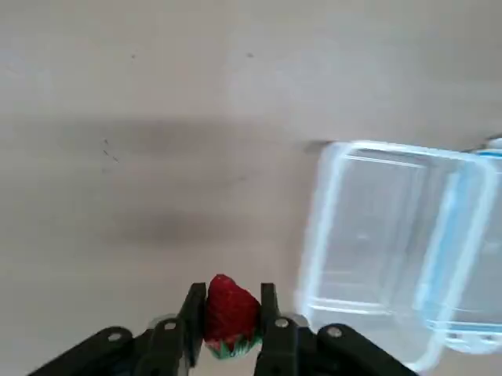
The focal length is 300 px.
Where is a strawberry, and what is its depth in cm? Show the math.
Pixel: (229, 312)
Edge pixels: (232, 279), (232, 356)
Apparent size = 356 - 279 = 77 px
Physical size ~ 3.4 cm
Depth = focal length * physical size / apparent size = 300 * 3.4 / 77 = 13.2 cm
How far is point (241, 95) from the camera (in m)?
0.279
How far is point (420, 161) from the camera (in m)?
0.295
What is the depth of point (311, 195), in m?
0.304
